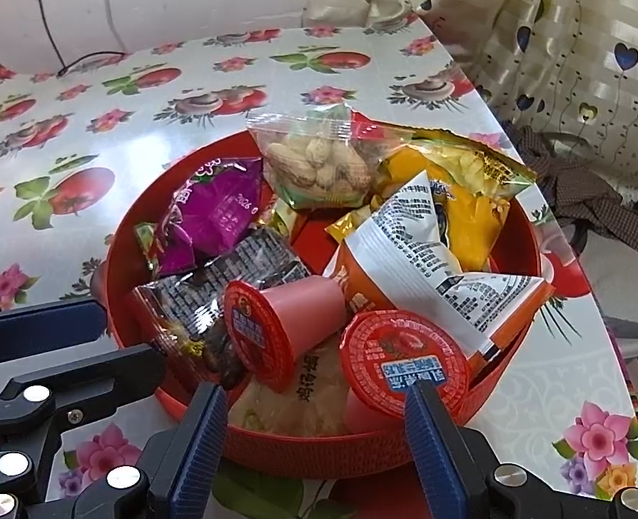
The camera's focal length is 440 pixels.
What's the distance from my viewpoint to the spot at (x=324, y=3)? 0.558 meters
What's the depth of the spot at (x=363, y=383) in this frame? 0.124 meters
So which is further, the spot at (x=390, y=325) or the spot at (x=199, y=88)? The spot at (x=199, y=88)
Does the camera see the spot at (x=376, y=115) from a shorter distance than the spot at (x=270, y=155)? Write 1 for yes and 0 for no. 0
Depth of the spot at (x=492, y=130) from the viewer? 0.321 meters
